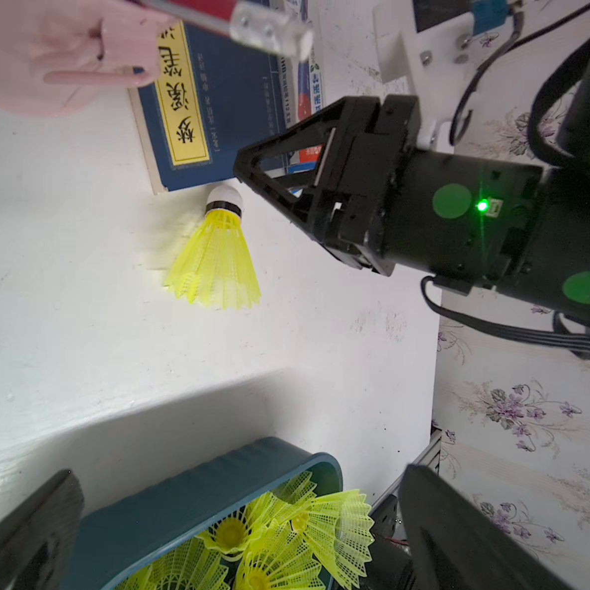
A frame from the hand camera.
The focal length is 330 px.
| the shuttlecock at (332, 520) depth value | 0.268 metres |
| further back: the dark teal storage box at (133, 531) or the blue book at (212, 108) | The blue book |
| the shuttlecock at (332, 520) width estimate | 0.065 metres |
